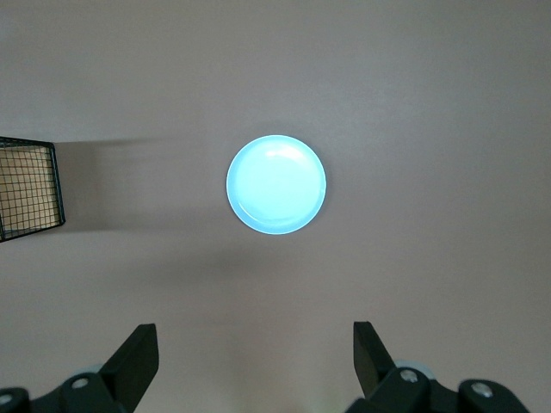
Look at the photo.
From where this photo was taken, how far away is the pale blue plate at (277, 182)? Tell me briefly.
Looks like 63.0 cm.

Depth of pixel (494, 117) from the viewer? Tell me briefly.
The camera is 61.1 cm from pixel (494, 117).

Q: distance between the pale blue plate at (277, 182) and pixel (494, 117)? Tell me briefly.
I'd say 42.0 cm.

